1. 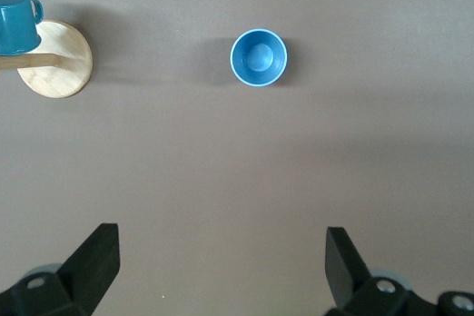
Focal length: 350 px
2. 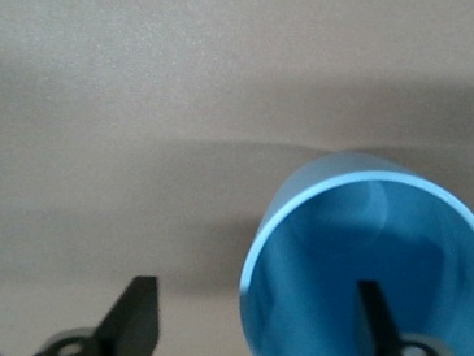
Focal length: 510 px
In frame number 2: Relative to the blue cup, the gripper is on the left.
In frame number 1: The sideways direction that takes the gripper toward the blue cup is left.
